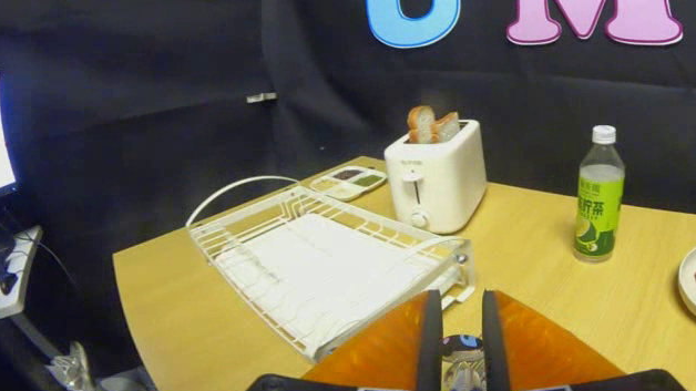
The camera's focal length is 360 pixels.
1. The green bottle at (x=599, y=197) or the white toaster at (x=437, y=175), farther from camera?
the white toaster
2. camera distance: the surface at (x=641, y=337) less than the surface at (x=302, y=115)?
yes
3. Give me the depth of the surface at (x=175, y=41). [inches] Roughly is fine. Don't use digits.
thirty-nine inches
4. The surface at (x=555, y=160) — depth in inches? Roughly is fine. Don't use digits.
twenty-five inches
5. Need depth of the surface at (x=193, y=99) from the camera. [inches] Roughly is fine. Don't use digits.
forty-three inches
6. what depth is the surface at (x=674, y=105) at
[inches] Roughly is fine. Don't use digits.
sixteen inches
